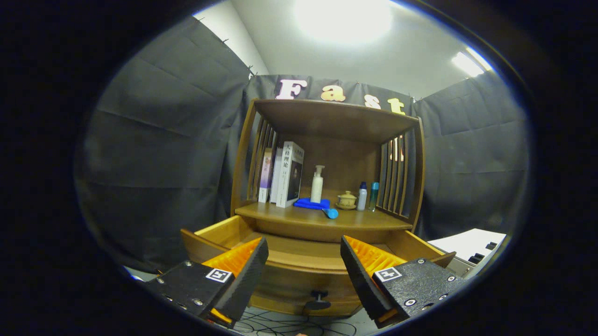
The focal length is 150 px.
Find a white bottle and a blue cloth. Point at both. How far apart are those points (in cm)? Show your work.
White bottle: at (318, 180), depth ≈ 61.0 cm
Blue cloth: at (302, 203), depth ≈ 57.4 cm
Gap across the image ≈ 12.1 cm
Depth gap = 61.0 − 57.4 = 3.6 cm
Distance = √(gap across the image² + depth gap²) = √(12.1² + 3.6²) = 12.6 cm
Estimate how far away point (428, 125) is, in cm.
102.9
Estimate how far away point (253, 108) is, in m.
0.41
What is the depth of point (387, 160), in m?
0.62
